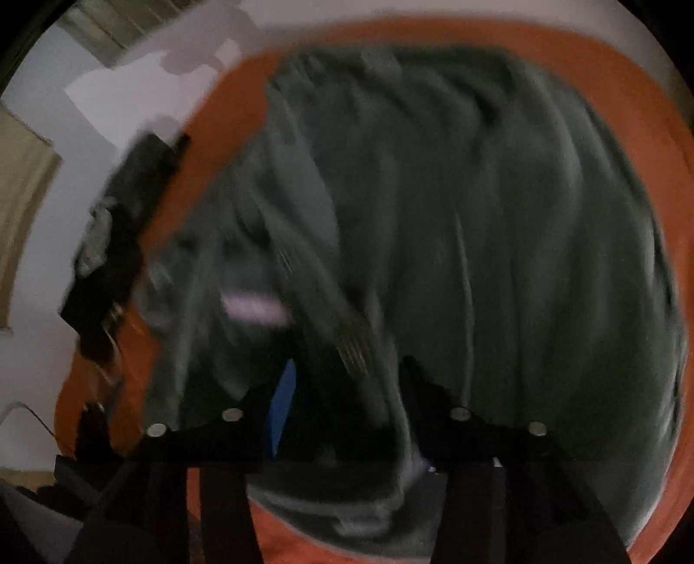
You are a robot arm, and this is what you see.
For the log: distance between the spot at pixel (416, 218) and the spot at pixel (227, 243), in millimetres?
It comes to 185 millimetres.
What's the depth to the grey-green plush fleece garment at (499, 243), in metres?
Approximately 0.163 metres.
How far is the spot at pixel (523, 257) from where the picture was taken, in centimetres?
15.3 centimetres from the camera.
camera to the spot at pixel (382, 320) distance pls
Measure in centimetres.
The depth is 18.3 centimetres.
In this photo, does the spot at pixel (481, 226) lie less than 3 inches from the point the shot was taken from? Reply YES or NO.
NO
